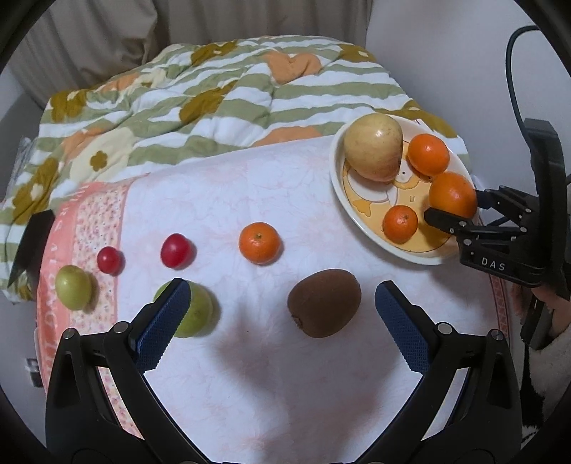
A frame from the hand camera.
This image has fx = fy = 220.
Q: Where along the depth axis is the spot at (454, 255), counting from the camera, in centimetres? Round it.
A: About 17 cm
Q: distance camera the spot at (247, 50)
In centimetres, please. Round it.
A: About 73 cm
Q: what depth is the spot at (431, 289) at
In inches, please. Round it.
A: About 7 in
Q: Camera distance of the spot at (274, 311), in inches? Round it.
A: About 7 in
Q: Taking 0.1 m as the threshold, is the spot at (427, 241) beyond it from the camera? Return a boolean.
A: True
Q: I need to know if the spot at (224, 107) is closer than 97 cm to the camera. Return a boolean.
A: True
